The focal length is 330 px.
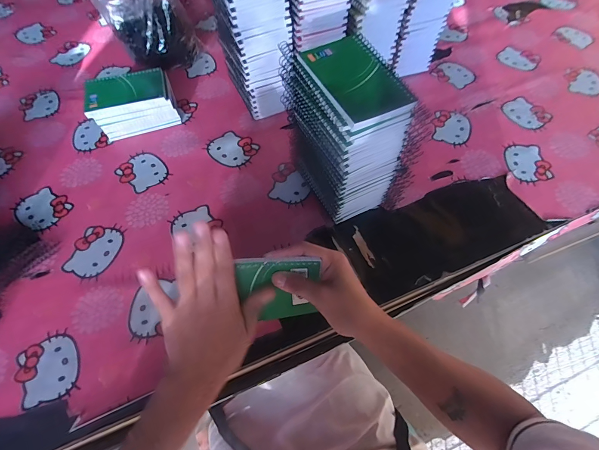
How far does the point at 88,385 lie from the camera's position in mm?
407

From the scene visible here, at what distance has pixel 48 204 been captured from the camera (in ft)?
1.78

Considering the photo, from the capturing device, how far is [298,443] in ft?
1.65

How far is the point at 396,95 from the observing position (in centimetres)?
35.6

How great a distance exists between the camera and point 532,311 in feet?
4.51

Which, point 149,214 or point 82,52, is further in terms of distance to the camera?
point 82,52

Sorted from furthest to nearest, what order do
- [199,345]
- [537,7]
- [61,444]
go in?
[537,7] > [61,444] > [199,345]

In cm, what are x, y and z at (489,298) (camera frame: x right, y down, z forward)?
(80.1, 30.7, 139.1)

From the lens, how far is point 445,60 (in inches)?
28.47

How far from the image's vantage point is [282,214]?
20.84 inches

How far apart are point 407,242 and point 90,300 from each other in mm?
460

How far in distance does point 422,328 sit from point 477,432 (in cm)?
98.4

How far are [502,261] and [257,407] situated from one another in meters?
0.47

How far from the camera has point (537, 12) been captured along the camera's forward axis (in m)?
0.82

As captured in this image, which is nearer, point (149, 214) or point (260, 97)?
point (149, 214)

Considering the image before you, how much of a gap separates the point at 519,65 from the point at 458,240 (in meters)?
0.47

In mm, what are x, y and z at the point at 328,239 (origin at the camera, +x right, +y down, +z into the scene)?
(45, 21, 507)

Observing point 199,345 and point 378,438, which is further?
point 378,438

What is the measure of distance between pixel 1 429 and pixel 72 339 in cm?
11.0

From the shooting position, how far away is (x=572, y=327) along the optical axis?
1.35 metres

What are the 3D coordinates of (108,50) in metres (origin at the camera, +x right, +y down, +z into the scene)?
(-0.435, -0.397, 0.754)

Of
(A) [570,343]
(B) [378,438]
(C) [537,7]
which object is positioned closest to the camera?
(B) [378,438]

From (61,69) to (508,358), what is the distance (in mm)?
1680
